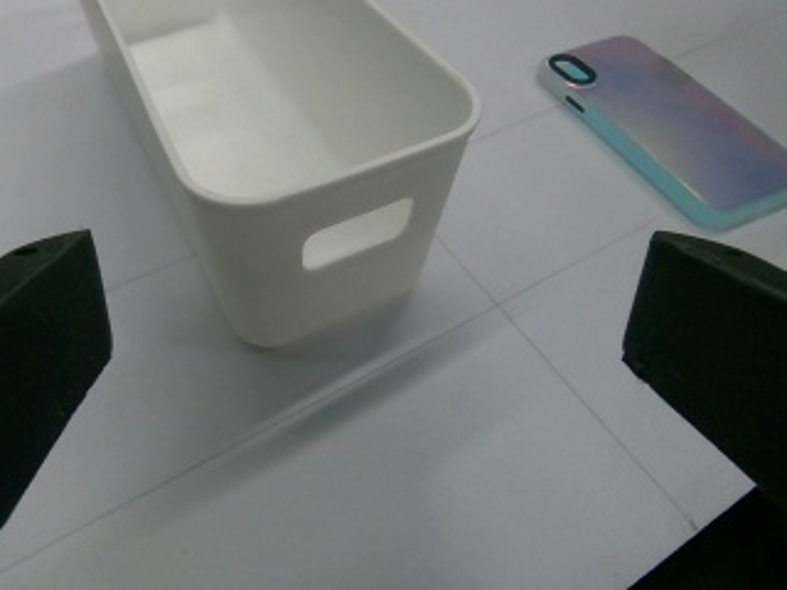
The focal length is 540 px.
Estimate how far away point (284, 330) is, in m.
0.21
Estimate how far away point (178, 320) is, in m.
0.23
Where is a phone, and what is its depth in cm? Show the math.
Pixel: (680, 129)
Opposite edges: (563, 52), (773, 210)
Apparent size = sqrt((773 - 563)^2 + (210 - 52)^2) = 263 px
Physical size: about 14.7 cm
Distance = focal length * physical size / apparent size = 540 * 14.7 / 263 = 30.2 cm
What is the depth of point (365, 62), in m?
0.22
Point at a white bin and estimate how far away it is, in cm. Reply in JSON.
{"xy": [303, 136], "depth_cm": 29.7}
